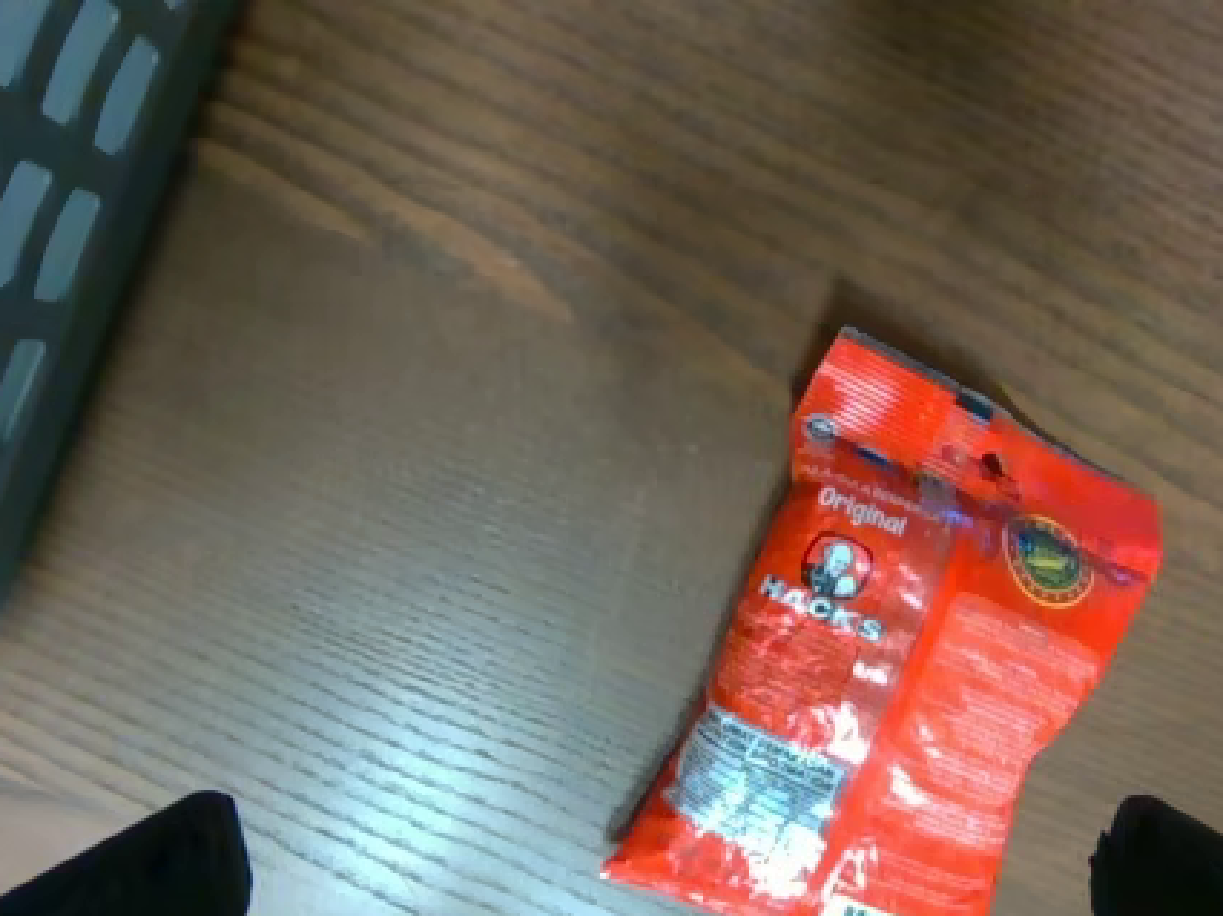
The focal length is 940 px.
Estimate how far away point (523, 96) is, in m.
0.265
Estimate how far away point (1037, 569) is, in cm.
24.9
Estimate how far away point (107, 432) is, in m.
0.266
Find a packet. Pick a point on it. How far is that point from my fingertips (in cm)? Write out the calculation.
Where the fingertips would meet: at (654, 848), depth ≈ 9.5 cm
Packet: at (960, 555), depth ≈ 24.5 cm
Ahead = object depth − fingertip depth = 24.5 − 9.5 = 15.0 cm
Right of the fingertips ≈ 7.9 cm
Down from the fingertips ≈ -2.4 cm
Total distance = √(ahead² + right² + down²) = √(15.0² + 7.9² + (-2.4)²) = 17.1 cm
